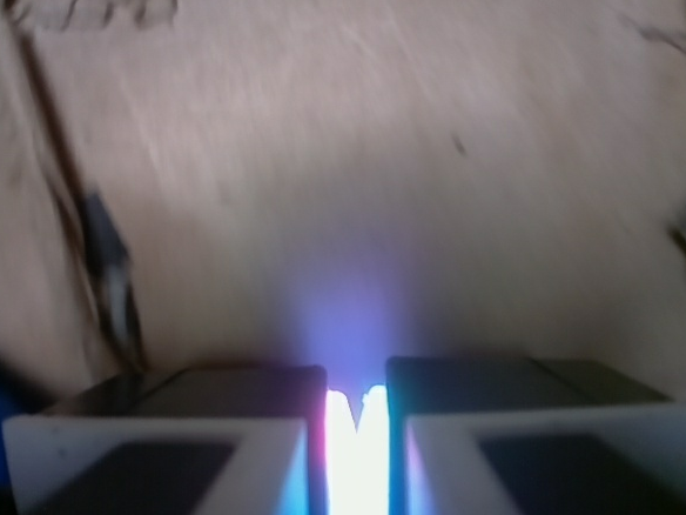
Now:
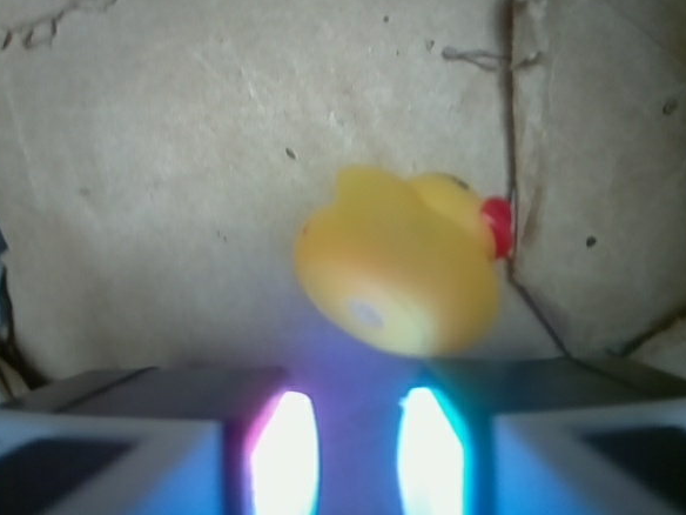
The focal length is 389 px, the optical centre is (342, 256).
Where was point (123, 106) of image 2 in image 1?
[266, 99]
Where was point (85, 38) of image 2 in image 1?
[215, 16]
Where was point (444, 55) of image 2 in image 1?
[642, 34]
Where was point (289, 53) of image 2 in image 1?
[463, 30]
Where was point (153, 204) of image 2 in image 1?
[303, 211]
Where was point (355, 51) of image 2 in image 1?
[541, 27]
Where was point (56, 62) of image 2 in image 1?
[182, 47]
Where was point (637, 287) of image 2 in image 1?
out of view
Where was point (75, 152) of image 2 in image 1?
[212, 154]
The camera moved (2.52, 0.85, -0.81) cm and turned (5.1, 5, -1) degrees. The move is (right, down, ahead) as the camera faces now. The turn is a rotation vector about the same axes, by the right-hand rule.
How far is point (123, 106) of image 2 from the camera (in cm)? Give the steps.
In image 1: (266, 99)
Lens distortion: too large to triangulate
Estimated depth ~ 7.4 cm
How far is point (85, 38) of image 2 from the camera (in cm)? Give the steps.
In image 1: (215, 16)
Lens distortion: too large to triangulate
Estimated depth ~ 7.2 cm
